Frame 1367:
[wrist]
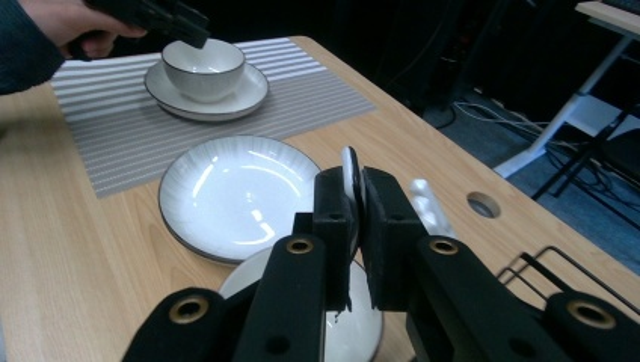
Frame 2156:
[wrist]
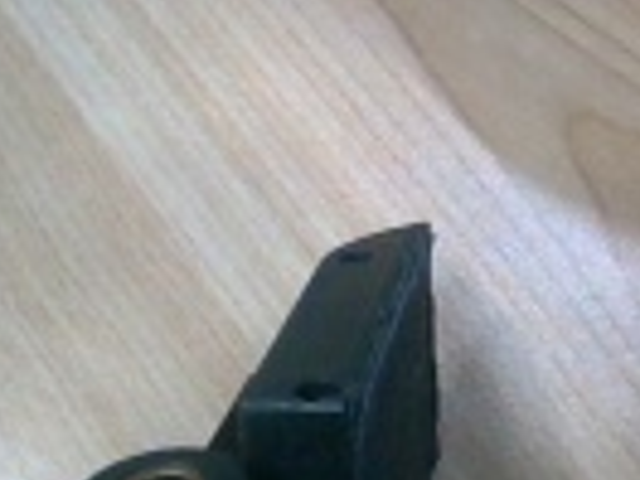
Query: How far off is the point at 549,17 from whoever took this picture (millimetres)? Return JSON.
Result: {"value_mm": 137}
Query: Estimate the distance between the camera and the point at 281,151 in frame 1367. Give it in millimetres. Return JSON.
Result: {"value_mm": 414}
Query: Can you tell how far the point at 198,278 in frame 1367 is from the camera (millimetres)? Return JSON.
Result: {"value_mm": 314}
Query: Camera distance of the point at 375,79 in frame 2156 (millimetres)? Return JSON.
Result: {"value_mm": 136}
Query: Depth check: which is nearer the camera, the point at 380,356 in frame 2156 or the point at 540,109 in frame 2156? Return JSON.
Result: {"value": "point at 380,356 in frame 2156"}
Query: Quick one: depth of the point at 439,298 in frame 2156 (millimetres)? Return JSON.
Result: {"value_mm": 118}
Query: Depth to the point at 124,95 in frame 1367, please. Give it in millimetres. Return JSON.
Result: {"value_mm": 486}
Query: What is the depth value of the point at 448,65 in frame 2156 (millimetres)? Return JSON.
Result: {"value_mm": 135}
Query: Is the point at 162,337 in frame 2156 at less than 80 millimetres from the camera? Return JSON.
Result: {"value": false}
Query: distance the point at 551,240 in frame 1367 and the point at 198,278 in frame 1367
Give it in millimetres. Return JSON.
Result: {"value_mm": 446}
